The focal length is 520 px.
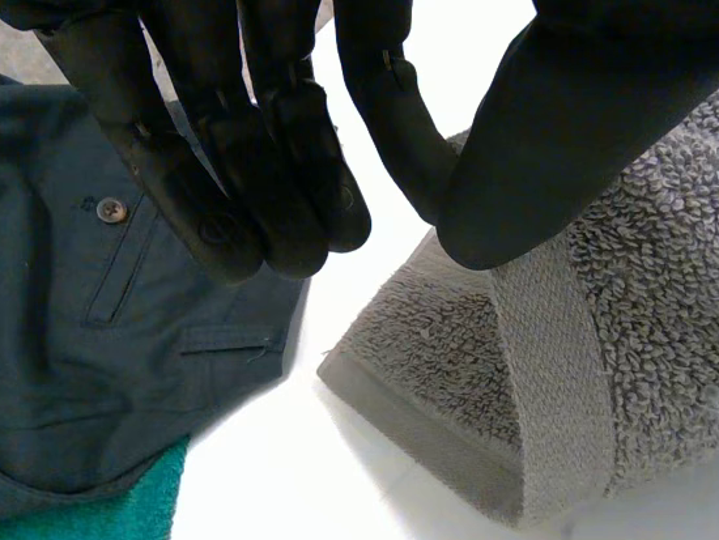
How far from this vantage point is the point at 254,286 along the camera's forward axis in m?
0.278

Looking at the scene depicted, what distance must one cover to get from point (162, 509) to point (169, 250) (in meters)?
0.131

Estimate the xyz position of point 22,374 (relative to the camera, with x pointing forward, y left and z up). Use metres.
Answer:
(0.238, 0.160, -0.050)

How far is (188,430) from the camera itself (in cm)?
25.2

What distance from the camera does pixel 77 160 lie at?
0.280 metres

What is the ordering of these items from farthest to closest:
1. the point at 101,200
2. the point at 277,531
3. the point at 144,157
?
the point at 101,200
the point at 277,531
the point at 144,157

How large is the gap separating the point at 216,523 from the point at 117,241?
15.3cm

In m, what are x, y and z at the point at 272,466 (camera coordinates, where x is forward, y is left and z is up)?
(0.220, 0.038, -0.085)

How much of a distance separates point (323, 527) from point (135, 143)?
0.150 metres

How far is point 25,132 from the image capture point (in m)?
0.268

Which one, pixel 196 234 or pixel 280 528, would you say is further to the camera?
pixel 280 528

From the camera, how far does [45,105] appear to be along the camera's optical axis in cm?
27.5

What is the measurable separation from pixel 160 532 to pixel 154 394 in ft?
0.208

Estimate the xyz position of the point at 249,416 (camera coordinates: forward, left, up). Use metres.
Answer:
(0.244, 0.053, -0.071)

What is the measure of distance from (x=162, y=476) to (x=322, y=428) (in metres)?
0.094

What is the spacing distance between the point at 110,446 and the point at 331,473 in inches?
4.87

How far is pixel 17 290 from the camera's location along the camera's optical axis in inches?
9.72

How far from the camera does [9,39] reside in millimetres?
512

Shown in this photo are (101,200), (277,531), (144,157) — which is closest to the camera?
(144,157)

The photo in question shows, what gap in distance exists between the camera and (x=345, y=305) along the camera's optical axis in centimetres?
25.2

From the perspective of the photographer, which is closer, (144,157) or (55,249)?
(144,157)

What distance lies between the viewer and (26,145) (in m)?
0.268

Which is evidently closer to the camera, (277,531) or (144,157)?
(144,157)
